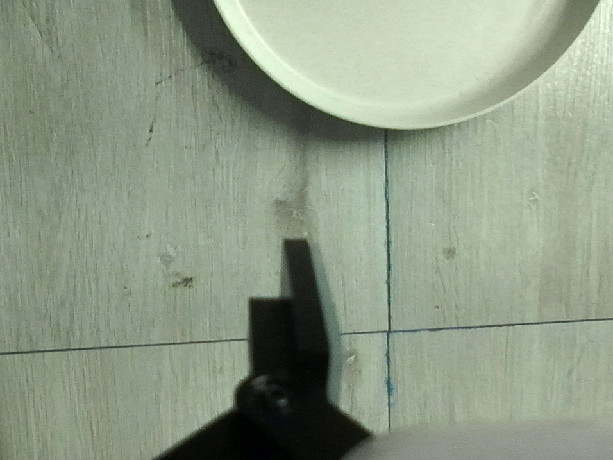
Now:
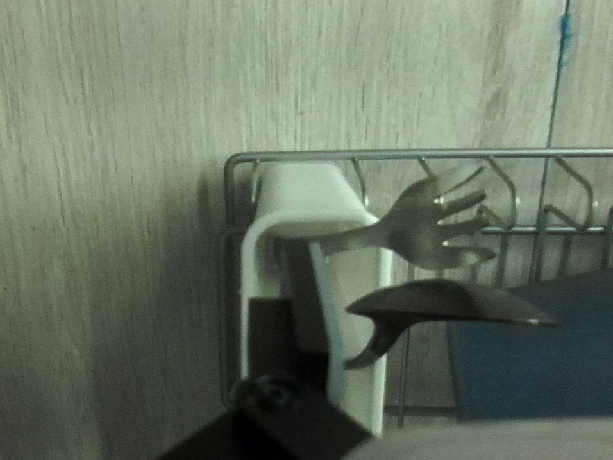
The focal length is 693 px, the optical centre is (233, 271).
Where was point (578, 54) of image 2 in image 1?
[398, 398]
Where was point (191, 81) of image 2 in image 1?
[163, 425]
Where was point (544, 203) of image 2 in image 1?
out of view
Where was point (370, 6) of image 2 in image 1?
hidden
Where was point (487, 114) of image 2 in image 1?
hidden
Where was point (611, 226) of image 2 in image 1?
out of view
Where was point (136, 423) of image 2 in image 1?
out of view
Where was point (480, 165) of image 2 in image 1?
out of view
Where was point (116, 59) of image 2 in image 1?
[114, 414]
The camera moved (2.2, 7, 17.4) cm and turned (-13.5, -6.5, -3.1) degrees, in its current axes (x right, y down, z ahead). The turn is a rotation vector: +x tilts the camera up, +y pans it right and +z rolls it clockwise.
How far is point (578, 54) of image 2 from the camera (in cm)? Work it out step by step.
Match in image 1: (398, 398)
Lens distortion: small
With the camera's turn undone = (398, 398) rotated by (13.5, 6.5, 3.1) degrees = (478, 246)
Shift in y = 246 - 54 = 192 px
Pixels from centre = 246 - 271 = -25 px
Depth = (focal length * move down - pixels from centre * move ahead) / shift = (693 * 7 - (-25) * 17.4) / 192 = (4851 - (-435)) / 192 = 5286 / 192 = 27.5 cm
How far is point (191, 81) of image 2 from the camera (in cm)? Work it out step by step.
Match in image 1: (163, 425)
Lens distortion: small
With the camera's turn undone = (163, 425) rotated by (13.5, 6.5, 3.1) degrees = (239, 257)
Shift in y = 257 - 81 = 176 px
Pixels from centre = 257 - 271 = -14 px
Depth = (focal length * move down - pixels from centre * move ahead) / shift = (693 * 7 - (-14) * 17.4) / 176 = (4851 - (-243.6)) / 176 = 5094.6 / 176 = 28.9 cm
